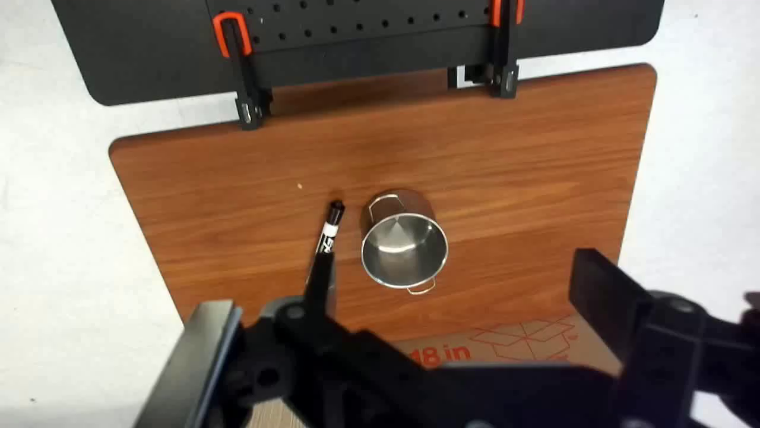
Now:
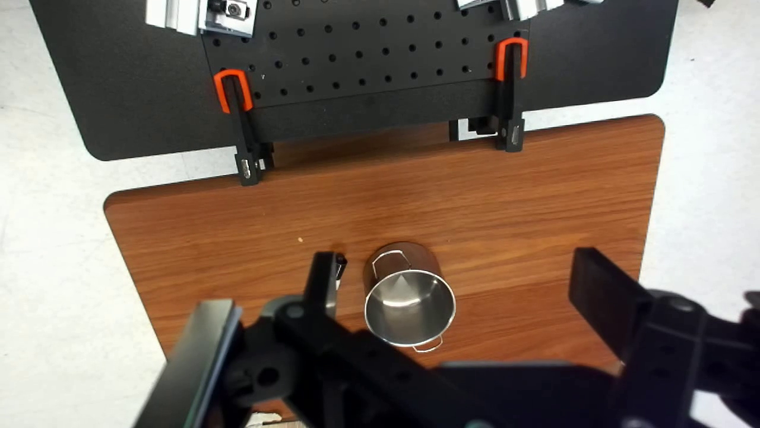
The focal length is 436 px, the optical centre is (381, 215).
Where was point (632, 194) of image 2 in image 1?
[622, 143]
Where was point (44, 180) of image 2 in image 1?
[43, 136]
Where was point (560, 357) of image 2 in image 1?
[548, 302]
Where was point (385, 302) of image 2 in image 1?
[380, 248]
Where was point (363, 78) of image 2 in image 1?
[360, 22]
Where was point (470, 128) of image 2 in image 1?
[466, 76]
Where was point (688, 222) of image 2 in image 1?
[683, 182]
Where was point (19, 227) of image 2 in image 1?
[21, 184]
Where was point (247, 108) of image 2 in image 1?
[246, 53]
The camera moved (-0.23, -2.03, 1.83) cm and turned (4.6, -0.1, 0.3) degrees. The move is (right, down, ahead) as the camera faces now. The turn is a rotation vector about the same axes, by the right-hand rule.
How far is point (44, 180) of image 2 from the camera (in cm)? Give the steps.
Same point in image 1: (43, 136)
Lens distortion: small
Corrected for the turn = (43, 136) rotated by (-4.6, 0.1, -0.3) degrees = (48, 174)
Parallax in y = 174 − 180 = -6 px, too small to triangulate
Estimated depth ≈ 112.9 cm
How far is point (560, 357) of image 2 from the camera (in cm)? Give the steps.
Same point in image 1: (548, 302)
Lens distortion: small
Corrected for the turn = (548, 302) rotated by (-4.6, 0.1, -0.3) degrees = (553, 338)
Parallax in y = 338 − 357 = -19 px
Pixels from centre = 338 − 215 = 123 px
Depth = (focal length × move down − pixels from centre × move ahead) ÷ parallax = (436 × (-2.03) − 123 × 1.83) ÷ (-19) = (-885.08 − 225.09) ÷ (-19) = -1110.17 ÷ (-19) = 58.4 cm
